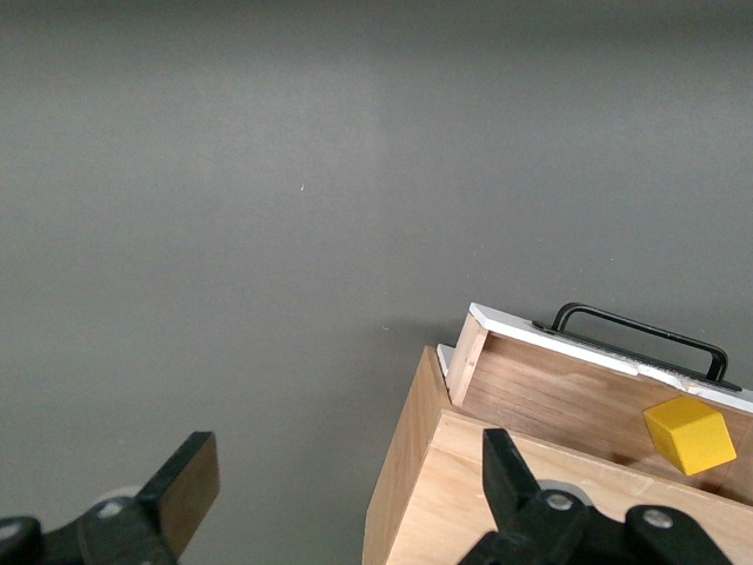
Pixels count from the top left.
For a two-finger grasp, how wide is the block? 6.7 centimeters.
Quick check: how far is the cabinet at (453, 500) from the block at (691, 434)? 22.4 centimeters.
